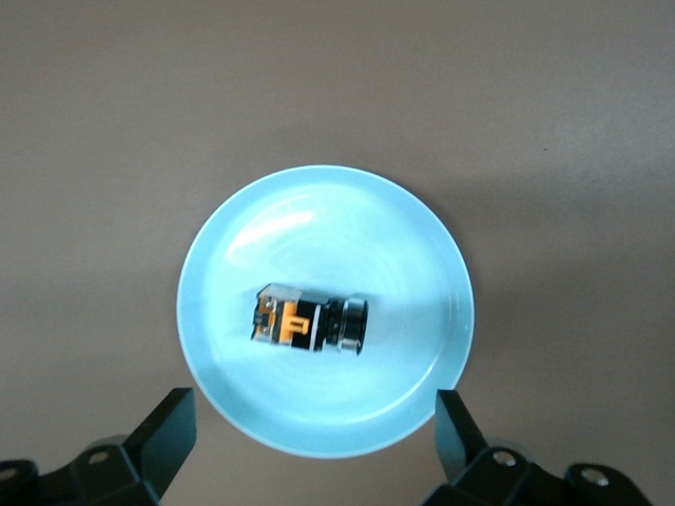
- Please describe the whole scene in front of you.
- A round, light blue plate rests on a plain greyish-brown surface, with a small black, orange and silver component lying on it. The dark fingers of my gripper reach in from the two lower corners. The rest of the surface is mostly bare.
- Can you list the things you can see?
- I can see a light blue plate, a small black, orange and silver component, a plain surface and my two dark gripper fingers.
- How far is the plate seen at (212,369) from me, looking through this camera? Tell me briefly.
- The depth is 27.0 centimeters.
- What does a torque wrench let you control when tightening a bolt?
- It lets you control how much turning force is applied to the bolt.
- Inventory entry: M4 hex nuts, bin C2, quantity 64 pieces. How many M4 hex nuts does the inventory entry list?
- The entry lists 64 pieces.
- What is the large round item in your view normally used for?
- It is normally used for serving or holding food.
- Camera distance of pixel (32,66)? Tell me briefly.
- Somewhere near 26.9 centimeters.
